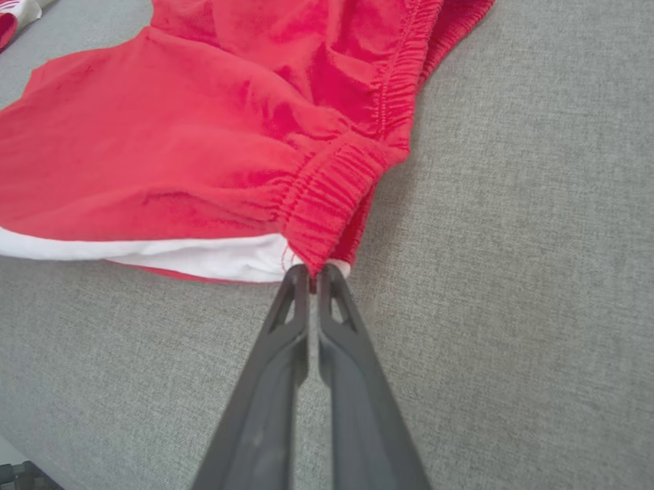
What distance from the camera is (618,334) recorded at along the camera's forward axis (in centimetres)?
11.7

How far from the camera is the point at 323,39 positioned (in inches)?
7.12

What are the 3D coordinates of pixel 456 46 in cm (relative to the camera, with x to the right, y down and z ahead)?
(6.4, -9.8, 18.1)

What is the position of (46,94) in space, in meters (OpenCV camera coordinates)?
(-0.188, -0.101, 0.241)

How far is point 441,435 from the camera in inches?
4.82

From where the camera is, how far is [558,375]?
118 millimetres

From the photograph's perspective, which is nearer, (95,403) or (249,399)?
(249,399)

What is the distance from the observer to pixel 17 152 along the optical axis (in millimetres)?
216

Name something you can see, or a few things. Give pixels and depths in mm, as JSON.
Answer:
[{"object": "shorts", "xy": [203, 137], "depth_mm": 165}]

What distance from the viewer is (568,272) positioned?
0.416ft

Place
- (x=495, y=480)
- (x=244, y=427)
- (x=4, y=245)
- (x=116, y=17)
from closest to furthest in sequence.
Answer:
(x=244, y=427) < (x=495, y=480) < (x=4, y=245) < (x=116, y=17)

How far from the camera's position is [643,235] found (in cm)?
12.4

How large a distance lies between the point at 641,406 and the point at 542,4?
184 mm

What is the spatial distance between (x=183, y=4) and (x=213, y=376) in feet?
0.760

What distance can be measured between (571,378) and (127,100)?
259 millimetres

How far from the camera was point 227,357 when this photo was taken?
15.3cm

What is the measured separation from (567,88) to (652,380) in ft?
0.379

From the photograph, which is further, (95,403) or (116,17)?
(116,17)
